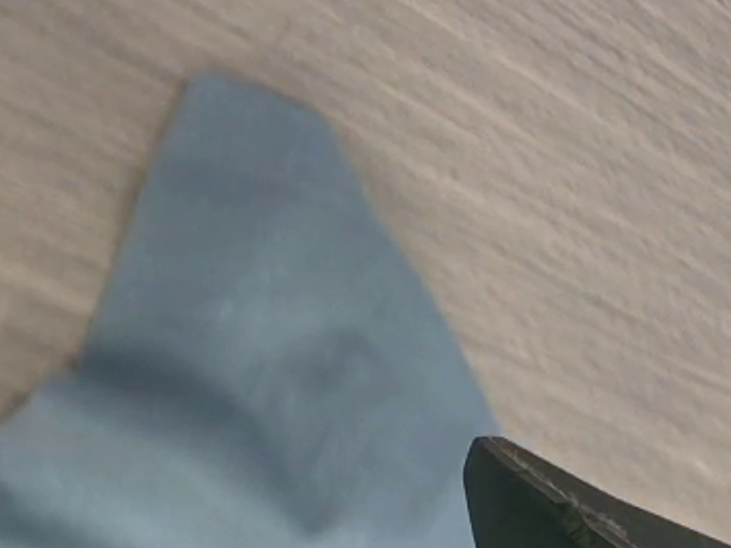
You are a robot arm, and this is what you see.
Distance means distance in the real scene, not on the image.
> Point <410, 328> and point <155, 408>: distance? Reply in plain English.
I get 7.8 centimeters.
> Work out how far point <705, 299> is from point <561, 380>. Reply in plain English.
roughly 5.4 centimeters
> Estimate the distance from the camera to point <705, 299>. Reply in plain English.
Somewhere near 27.4 centimeters.
